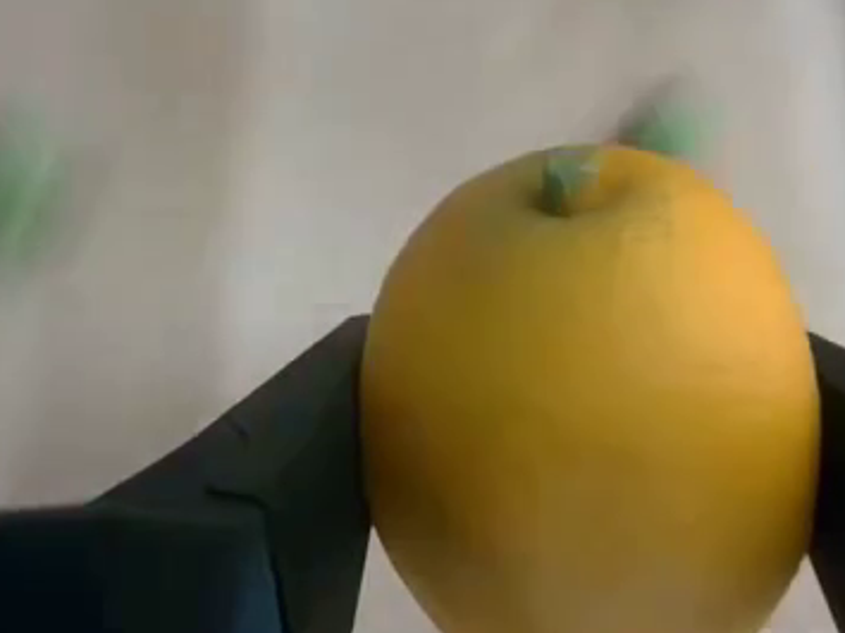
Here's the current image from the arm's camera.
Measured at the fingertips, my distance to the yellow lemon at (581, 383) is 1.4 inches.
